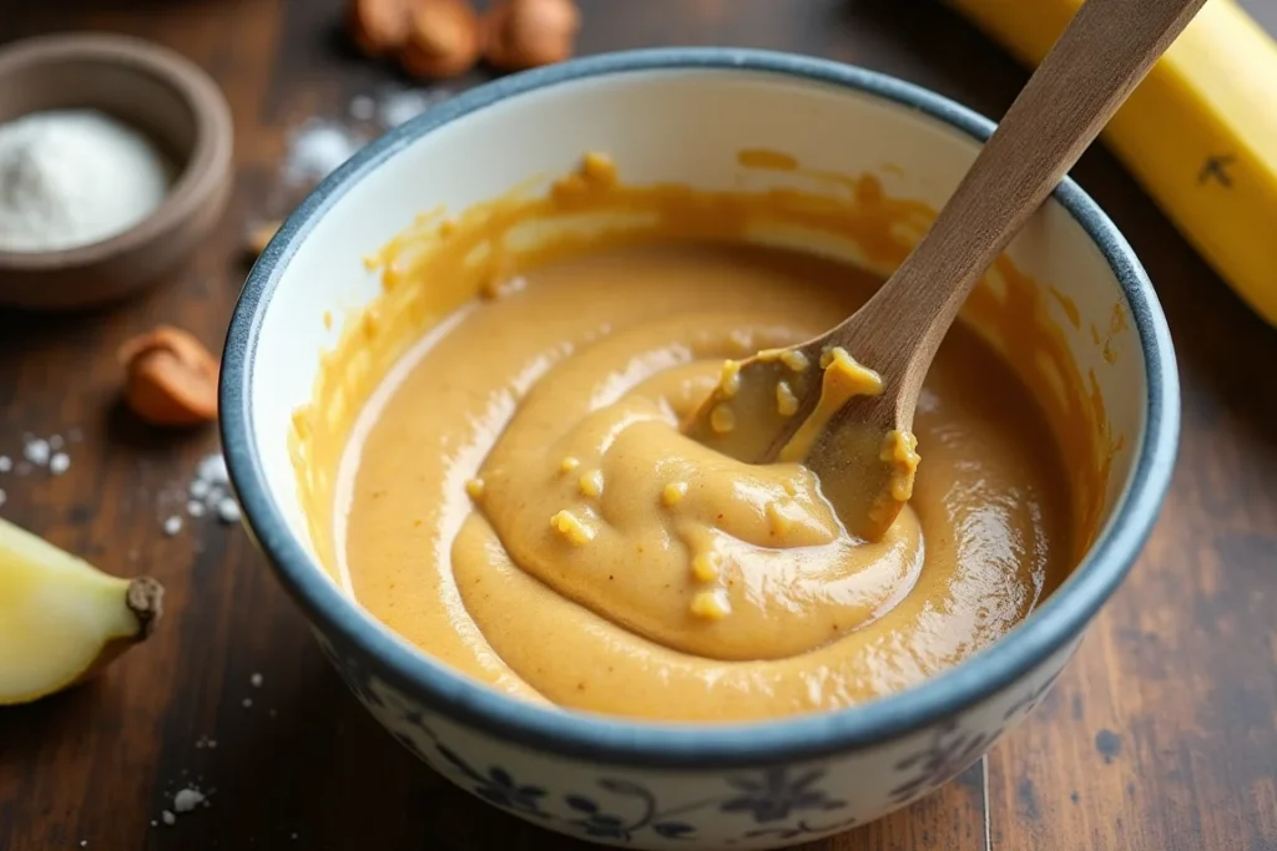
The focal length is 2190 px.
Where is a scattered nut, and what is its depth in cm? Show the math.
Pixel: (170, 378)
Edge pixels: (135, 338), (207, 420)
Span in the image = √((207 − 135)² + (420 − 338)²) = 109 px
Physical span ≈ 2.1 cm
Depth = focal length × physical span / span in the image = 2190 × 2.1 / 109 = 42.2 cm
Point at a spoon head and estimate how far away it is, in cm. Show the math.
Pixel: (816, 429)
Edge pixels: (722, 378), (910, 485)
Span in the image = √((910 − 722)² + (485 − 378)²) = 216 px
Physical span ≈ 3.7 cm
Depth = focal length × physical span / span in the image = 2190 × 3.7 / 216 = 37.5 cm
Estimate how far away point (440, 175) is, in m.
0.39
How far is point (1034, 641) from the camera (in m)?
0.30
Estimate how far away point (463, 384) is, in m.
0.40
